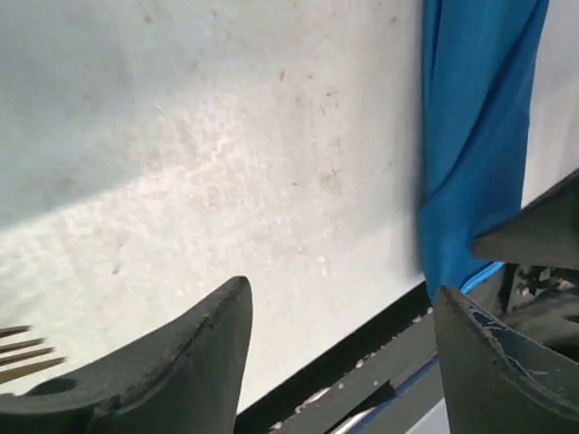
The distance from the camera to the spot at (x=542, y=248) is 272 mm.
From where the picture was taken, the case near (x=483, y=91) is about 247 mm away.
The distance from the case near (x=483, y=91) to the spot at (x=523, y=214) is 72 mm.
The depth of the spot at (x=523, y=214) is 267 mm.
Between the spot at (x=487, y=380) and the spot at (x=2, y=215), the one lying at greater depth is the spot at (x=2, y=215).
